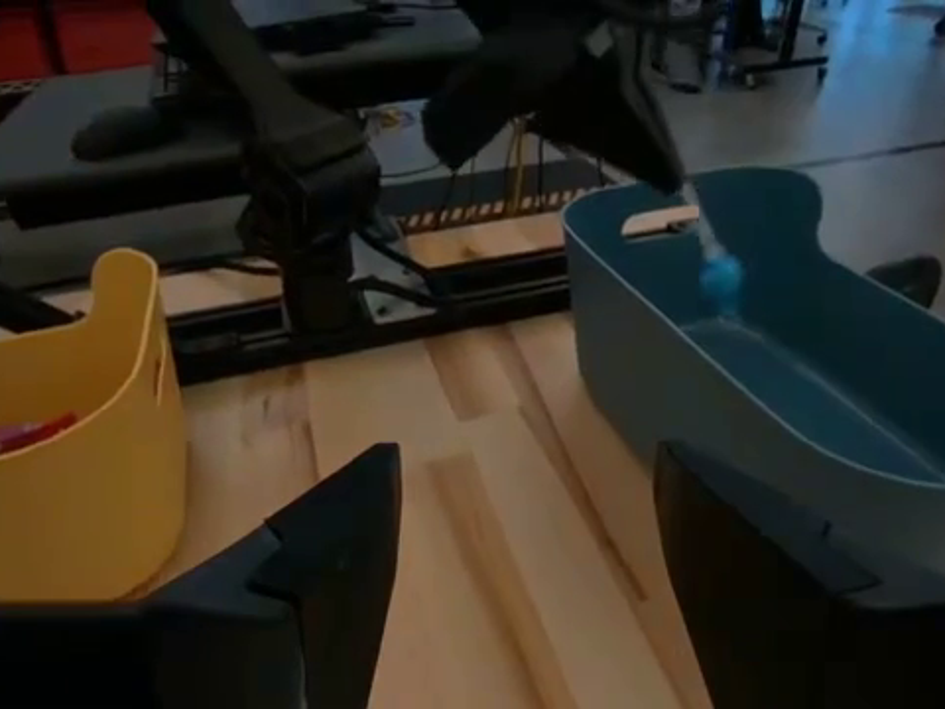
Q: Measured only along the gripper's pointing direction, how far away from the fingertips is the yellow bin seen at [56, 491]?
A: 12.6 centimeters
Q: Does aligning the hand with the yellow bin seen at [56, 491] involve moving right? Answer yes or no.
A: no
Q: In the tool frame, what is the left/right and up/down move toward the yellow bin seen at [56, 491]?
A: 17.2 centimeters left and 8.6 centimeters down
